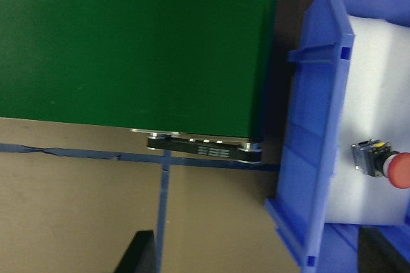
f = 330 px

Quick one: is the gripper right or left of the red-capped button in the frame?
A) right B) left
B)
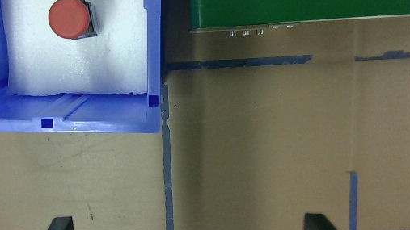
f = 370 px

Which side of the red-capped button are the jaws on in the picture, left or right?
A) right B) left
A)
